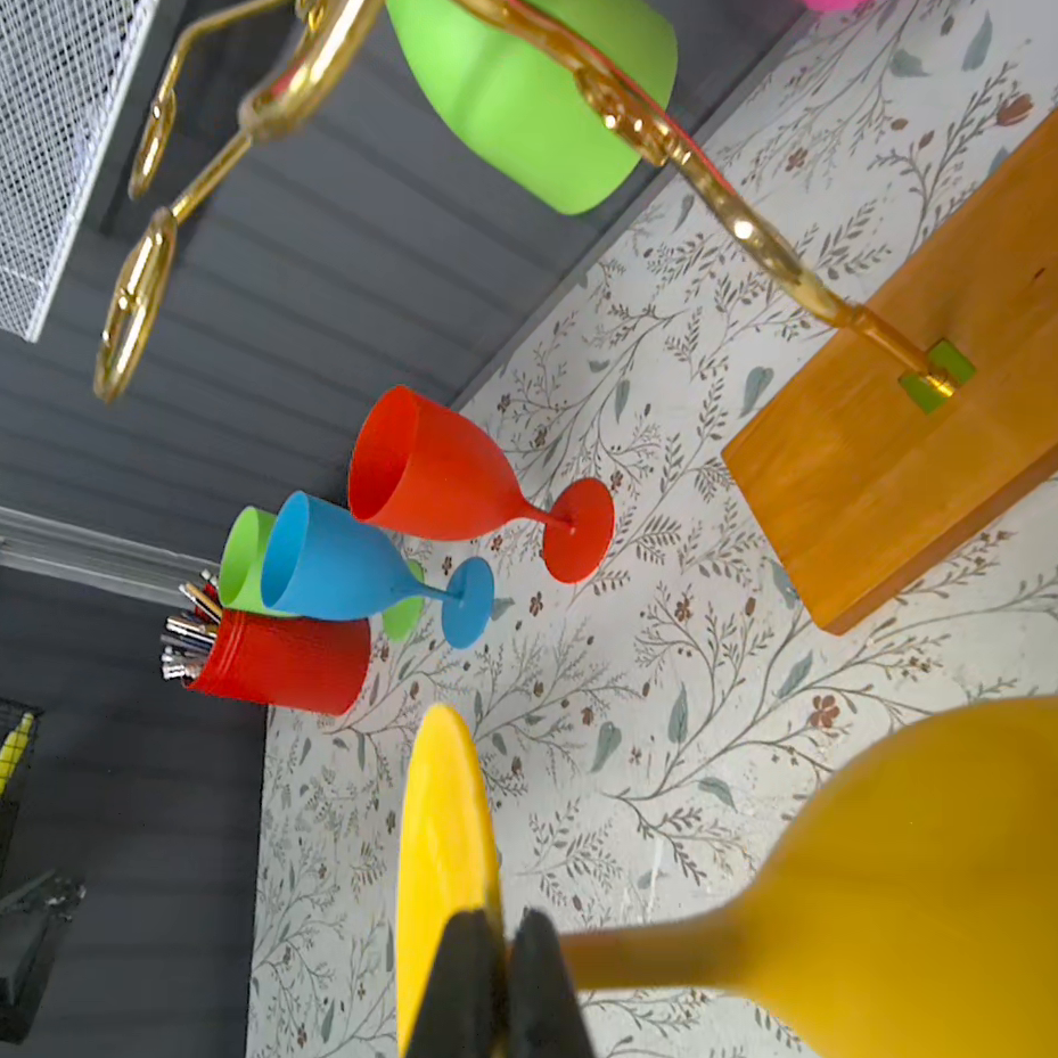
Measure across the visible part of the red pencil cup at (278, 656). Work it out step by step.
Actual size ~ 14.6 cm
Opposite edges: (215, 646), (366, 671)
Size in the image = sqrt((366 - 215)**2 + (671 - 646)**2) = 153 px
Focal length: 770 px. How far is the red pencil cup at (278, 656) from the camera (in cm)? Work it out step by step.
Distance from the camera = focal length * actual size / size in the image = 770 * 14.6 / 153 = 73.5 cm
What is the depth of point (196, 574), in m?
0.99
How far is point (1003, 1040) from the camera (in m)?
0.11
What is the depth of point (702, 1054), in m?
0.38
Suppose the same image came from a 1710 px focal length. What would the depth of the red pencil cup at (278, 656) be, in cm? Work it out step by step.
Distance from the camera = focal length * actual size / size in the image = 1710 * 14.6 / 153 = 163.2 cm
